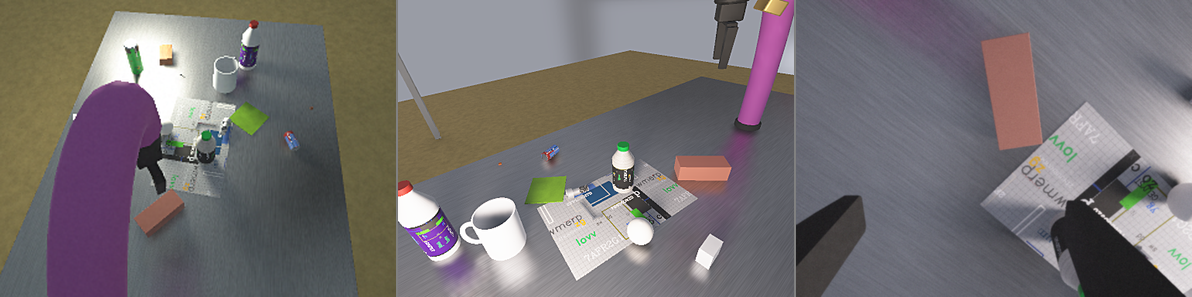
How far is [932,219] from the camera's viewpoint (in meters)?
0.475

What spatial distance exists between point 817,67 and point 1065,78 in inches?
13.58

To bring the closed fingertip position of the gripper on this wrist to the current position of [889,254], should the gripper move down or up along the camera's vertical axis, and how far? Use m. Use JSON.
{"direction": "down", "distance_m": 0.156}

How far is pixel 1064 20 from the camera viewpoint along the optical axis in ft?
1.236

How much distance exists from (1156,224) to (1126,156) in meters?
0.129

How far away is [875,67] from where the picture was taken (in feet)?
1.324

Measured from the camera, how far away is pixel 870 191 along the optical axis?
1.518 ft

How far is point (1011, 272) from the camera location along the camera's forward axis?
1.648 ft

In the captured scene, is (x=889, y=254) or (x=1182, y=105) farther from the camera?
(x=889, y=254)

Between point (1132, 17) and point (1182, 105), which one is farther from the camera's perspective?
point (1182, 105)

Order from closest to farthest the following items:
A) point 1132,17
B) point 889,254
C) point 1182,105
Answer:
point 1132,17 → point 1182,105 → point 889,254

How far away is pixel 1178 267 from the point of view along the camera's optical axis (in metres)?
0.486

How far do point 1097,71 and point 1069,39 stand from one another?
0.058 m

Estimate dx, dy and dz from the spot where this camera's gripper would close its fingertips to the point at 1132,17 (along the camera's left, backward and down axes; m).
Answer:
(-0.189, -0.261, -0.193)

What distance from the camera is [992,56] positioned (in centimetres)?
34.7

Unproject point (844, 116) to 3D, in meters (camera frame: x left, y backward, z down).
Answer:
(0.220, -0.427, -0.046)

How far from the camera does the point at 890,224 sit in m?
0.481

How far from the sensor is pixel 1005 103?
0.364 metres

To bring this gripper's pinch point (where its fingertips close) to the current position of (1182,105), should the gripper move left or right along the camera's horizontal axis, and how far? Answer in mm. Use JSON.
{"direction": "right", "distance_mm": 273}

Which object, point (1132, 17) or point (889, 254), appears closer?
point (1132, 17)

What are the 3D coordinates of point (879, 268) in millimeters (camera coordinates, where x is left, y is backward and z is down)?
(200, -509, 211)

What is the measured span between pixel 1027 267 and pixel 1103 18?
39.9 cm

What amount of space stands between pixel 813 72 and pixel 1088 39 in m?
0.380

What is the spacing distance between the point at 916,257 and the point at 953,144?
0.217 metres

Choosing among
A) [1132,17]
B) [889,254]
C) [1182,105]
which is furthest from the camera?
[889,254]

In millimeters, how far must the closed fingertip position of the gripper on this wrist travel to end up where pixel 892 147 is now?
357

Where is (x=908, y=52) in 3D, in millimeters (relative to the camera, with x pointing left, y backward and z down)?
(116, -396, -131)
